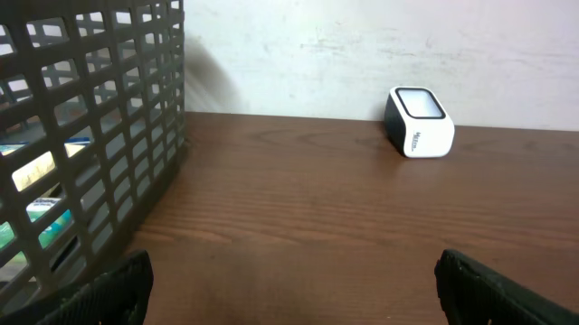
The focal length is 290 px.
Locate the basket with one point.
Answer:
(91,162)

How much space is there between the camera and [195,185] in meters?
0.399

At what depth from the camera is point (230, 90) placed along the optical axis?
0.591 metres

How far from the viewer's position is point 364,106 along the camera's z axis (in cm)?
61.5

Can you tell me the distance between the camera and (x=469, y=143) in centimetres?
56.5

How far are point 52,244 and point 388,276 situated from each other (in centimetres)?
27.9

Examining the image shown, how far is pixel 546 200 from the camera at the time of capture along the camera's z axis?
418mm

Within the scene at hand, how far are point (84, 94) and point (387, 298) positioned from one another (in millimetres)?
298

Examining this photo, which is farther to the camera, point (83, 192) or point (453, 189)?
point (453, 189)

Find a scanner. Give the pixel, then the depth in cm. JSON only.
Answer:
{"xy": [418, 124], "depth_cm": 47.5}

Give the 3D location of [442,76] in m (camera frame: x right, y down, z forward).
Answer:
(0.302, -0.174, 0.583)

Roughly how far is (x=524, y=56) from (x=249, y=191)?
59.2 cm

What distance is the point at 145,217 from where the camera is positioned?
34.0cm

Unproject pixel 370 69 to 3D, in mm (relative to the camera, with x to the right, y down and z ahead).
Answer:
(154, -182, 574)

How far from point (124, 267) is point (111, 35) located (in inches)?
7.90

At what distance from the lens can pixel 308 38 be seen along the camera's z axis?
541 mm

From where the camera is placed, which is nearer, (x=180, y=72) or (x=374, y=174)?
(x=180, y=72)

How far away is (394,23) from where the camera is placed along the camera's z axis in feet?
1.742

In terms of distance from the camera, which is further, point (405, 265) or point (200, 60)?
point (200, 60)
